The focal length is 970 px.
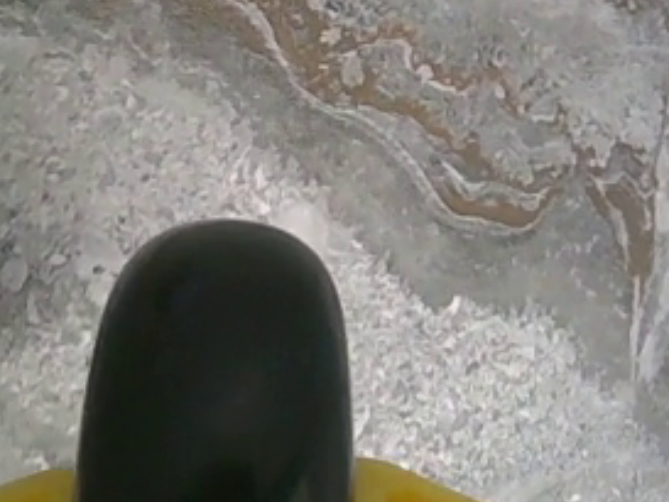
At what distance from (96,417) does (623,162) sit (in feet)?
0.544

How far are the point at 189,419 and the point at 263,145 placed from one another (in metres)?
0.083

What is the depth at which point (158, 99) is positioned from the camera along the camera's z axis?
5.14 inches

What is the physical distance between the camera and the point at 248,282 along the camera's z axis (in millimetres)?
74

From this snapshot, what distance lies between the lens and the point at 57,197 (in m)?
0.122

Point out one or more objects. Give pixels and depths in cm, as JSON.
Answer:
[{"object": "black round disc", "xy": [211, 378], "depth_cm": 6.8}]

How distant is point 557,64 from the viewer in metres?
0.192

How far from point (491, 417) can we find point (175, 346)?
0.128 meters

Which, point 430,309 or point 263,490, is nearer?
point 263,490

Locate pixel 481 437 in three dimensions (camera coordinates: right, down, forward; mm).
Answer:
(26, 34, 187)

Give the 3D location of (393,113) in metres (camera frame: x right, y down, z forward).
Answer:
(0.010, -0.023, 0.163)

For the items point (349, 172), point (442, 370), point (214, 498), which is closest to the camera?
point (214, 498)

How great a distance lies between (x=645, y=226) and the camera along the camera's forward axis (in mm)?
220

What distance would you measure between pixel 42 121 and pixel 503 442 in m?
0.113

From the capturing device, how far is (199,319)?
0.070 m

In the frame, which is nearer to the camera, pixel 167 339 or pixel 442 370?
pixel 167 339

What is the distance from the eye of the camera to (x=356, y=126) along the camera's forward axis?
15.7cm

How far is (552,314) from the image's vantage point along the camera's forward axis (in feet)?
0.653
